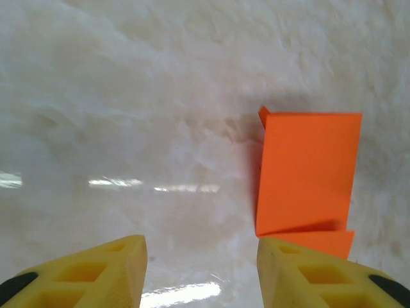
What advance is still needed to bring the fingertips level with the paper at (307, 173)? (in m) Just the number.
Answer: 0.112
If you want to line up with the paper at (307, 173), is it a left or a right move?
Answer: right
